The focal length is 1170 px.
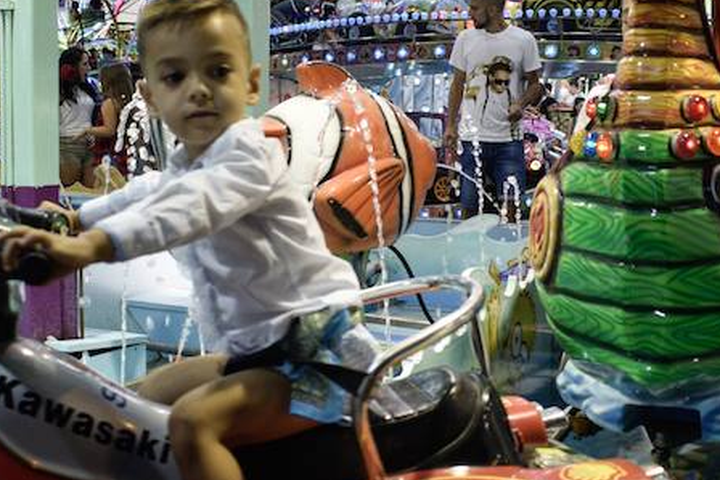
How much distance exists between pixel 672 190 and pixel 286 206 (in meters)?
1.73

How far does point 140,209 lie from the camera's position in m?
1.81

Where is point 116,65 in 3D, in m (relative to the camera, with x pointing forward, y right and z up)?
(8.08, -1.69, 1.21)

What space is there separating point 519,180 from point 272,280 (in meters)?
5.17

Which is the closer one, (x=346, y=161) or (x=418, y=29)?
(x=346, y=161)

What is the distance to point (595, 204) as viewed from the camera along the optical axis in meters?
3.56

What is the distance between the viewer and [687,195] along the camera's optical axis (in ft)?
11.2

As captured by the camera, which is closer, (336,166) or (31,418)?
(31,418)

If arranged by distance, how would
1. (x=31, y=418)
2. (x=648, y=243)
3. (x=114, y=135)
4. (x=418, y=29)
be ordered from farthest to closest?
(x=418, y=29) > (x=114, y=135) > (x=648, y=243) > (x=31, y=418)

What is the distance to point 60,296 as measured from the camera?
484 centimetres

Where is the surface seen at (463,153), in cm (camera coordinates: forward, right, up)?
(691, 61, 51)

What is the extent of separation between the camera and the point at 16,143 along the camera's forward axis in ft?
15.4

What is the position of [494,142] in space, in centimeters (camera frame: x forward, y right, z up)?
(660, 75, 55)

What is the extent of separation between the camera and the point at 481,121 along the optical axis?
6.53 meters

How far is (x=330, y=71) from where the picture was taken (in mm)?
4278

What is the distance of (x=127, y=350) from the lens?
493 centimetres

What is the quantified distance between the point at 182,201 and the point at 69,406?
359mm

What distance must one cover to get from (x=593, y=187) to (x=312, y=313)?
1787mm

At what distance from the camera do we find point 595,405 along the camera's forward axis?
362cm

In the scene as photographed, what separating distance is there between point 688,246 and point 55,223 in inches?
81.8

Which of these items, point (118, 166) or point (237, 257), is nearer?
point (237, 257)

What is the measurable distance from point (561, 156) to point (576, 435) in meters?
0.95

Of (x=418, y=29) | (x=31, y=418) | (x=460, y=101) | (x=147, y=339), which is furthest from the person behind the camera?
(x=418, y=29)
